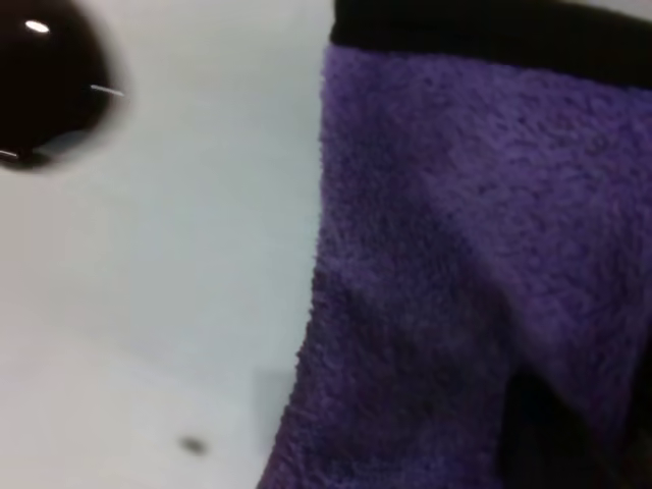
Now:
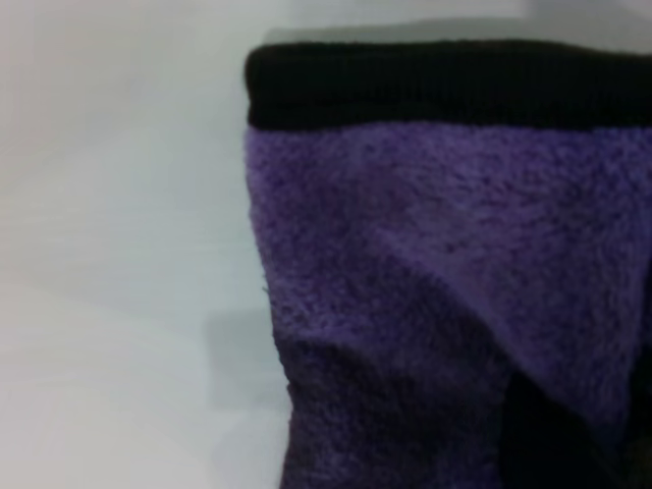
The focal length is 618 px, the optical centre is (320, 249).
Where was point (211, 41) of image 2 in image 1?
out of view
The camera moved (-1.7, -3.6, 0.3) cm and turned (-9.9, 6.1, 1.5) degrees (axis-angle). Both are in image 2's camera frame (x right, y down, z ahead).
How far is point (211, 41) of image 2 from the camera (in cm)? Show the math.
In image 1: out of view, so can't triangulate
Estimated depth ≈ 11.1 cm
